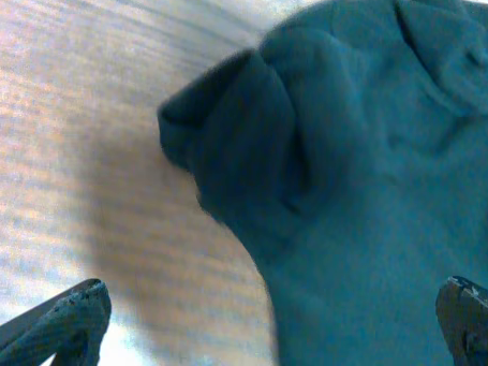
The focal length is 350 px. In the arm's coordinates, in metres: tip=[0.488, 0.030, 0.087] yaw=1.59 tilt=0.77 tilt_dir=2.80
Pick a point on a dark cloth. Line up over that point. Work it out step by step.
Dark cloth: at (393, 142)
Where the gripper would land: (213, 280)
Gap right in the picture ~ 0.112 m
Gap up in the picture ~ 0.088 m
Picture right, in the arm's axes = (cos(yaw), sin(yaw)) = (cos(1.59), sin(1.59)) = (-0.019, 1.000)
Picture up, in the arm's axes = (-sin(yaw), cos(yaw)) = (-1.000, -0.019)
Move = gap right * picture right + gap up * picture up = 0.112 * (-0.019, 1.000) + 0.088 * (-1.000, -0.019) = (-0.090, 0.110) m
Goal = tip + move = (0.488, 0.030) + (-0.090, 0.110) = (0.398, 0.140) m
Length of the move = sqrt((-0.090)**2 + 0.110**2) = 0.142 m
Lined up already (within 0.02 m)? 0.142 >= 0.02, so no
